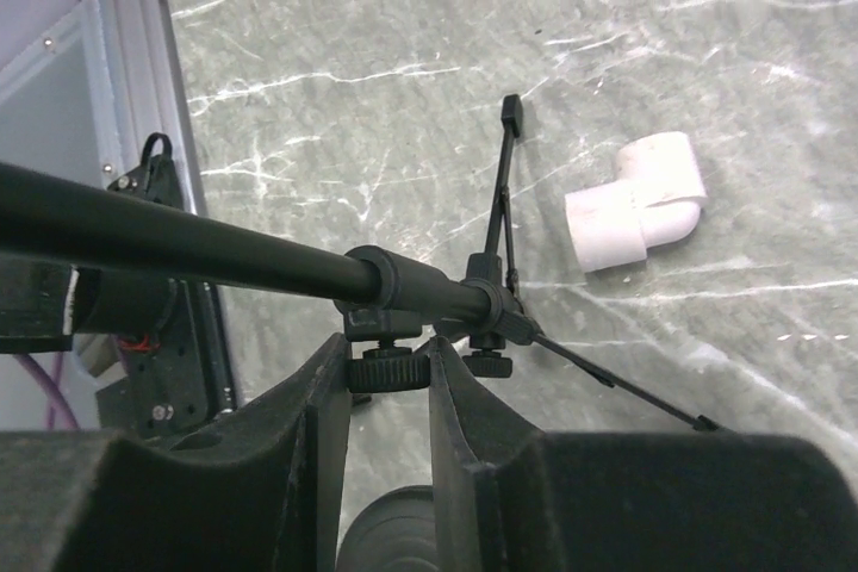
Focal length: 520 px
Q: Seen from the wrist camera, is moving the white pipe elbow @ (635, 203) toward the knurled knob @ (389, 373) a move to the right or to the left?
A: left
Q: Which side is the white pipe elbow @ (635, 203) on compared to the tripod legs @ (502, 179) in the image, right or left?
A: right
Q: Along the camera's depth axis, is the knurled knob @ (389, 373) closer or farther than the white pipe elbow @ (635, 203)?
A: closer
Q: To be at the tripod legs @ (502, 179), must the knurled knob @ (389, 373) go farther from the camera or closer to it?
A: farther
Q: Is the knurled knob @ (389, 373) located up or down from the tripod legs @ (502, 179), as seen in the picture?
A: down
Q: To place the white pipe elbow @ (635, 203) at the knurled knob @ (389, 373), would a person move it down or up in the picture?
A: down
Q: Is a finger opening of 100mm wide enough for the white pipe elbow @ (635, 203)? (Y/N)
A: Y
